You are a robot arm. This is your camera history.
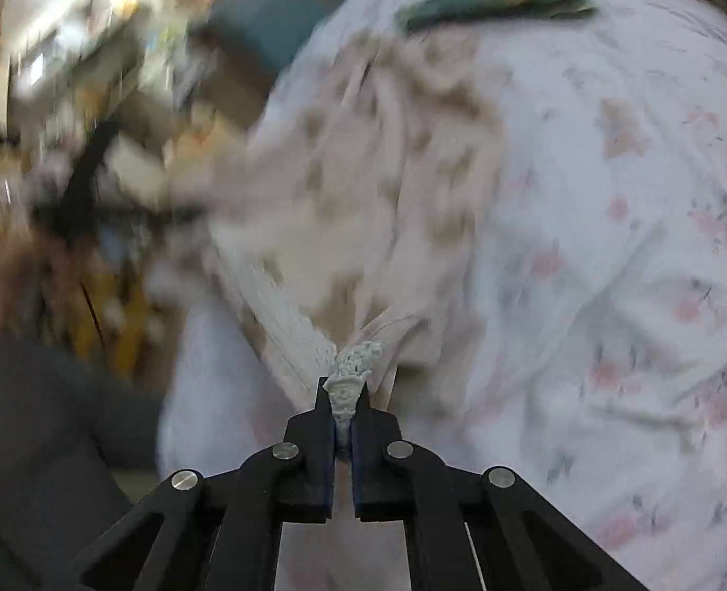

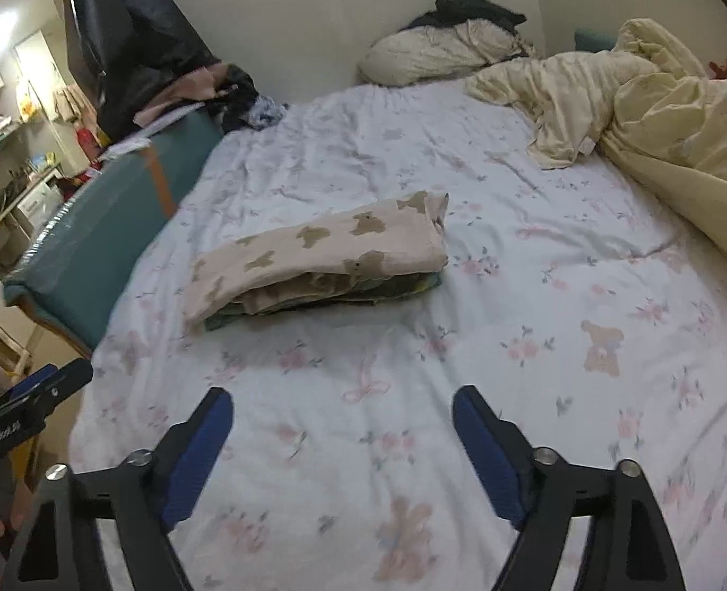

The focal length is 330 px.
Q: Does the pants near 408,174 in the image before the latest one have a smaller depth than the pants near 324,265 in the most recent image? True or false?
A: True.
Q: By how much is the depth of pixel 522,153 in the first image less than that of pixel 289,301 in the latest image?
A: 132 mm.
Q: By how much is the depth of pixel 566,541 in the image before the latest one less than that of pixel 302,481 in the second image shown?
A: 211 mm.
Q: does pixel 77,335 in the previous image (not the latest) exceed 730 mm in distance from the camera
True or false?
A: True.
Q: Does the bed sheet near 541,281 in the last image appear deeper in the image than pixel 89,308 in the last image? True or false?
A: False.
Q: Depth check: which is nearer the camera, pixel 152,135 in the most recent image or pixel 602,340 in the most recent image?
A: Pixel 602,340 in the most recent image.
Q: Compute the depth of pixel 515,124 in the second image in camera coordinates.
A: 626 mm.
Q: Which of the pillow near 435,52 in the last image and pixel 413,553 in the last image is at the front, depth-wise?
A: Pixel 413,553 in the last image.
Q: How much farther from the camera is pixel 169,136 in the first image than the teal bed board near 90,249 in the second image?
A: 1701 mm.
